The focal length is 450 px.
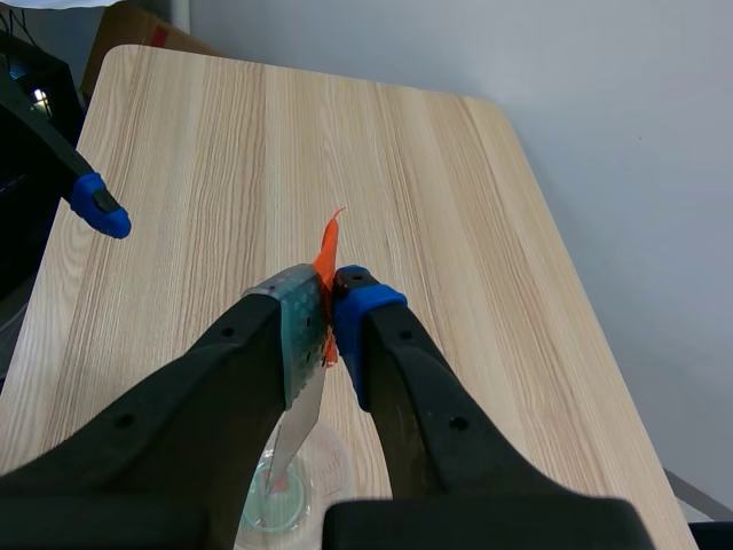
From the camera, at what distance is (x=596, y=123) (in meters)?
0.693

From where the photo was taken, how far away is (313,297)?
4.72 inches

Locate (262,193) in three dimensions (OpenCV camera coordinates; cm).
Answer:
(-12.7, -9.1, 51.5)

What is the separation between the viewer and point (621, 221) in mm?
782

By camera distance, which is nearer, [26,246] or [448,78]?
[448,78]

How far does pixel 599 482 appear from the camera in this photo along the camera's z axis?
17.00 inches

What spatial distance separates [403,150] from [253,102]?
21.1 centimetres

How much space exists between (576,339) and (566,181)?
1.196ft

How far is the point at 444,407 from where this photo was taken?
0.069 metres

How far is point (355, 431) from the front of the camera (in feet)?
1.304

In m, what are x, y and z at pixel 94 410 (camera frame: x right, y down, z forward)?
(-0.222, 0.110, 0.352)

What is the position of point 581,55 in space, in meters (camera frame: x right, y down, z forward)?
(0.301, -0.315, 0.643)

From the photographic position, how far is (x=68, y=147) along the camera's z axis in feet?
0.638

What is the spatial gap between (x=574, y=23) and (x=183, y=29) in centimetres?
72.6

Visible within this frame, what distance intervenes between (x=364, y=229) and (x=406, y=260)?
60mm

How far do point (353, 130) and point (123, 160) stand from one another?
0.288m

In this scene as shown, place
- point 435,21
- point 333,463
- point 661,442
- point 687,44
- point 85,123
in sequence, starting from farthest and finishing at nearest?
point 661,442 > point 435,21 > point 687,44 > point 85,123 > point 333,463

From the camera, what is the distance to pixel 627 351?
3.170 feet

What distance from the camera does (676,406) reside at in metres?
1.006

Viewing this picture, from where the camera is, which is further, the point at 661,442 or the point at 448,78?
the point at 661,442

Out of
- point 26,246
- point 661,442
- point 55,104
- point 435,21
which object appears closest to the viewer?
point 435,21

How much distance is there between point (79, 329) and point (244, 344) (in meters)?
0.378

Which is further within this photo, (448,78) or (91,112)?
(448,78)
